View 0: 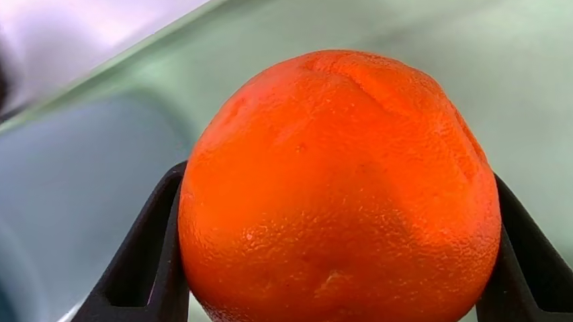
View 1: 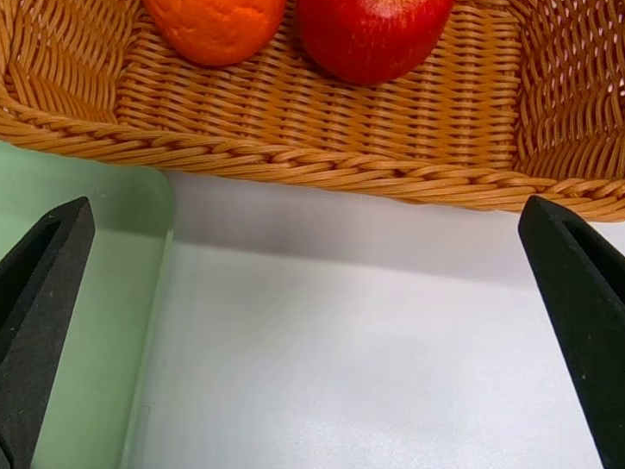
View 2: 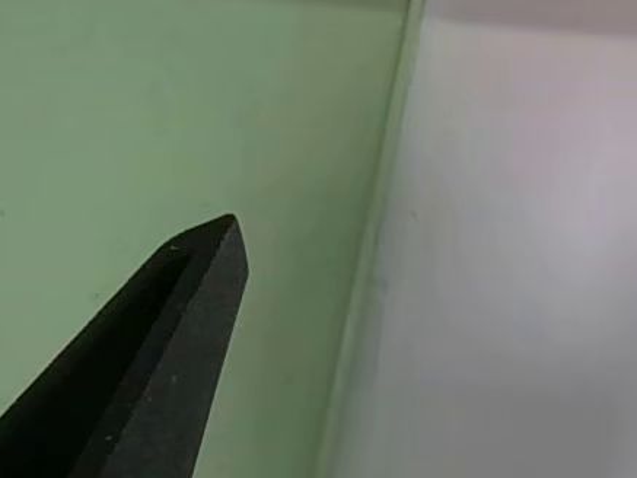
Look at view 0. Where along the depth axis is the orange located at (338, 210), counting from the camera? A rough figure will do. Approximately 79 mm.
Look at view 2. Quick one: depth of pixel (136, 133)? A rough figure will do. Approximately 309 mm.
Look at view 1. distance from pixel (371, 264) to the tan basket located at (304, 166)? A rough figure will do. Looks like 107 mm.
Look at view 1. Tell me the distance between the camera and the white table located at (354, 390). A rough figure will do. That's 285 mm.
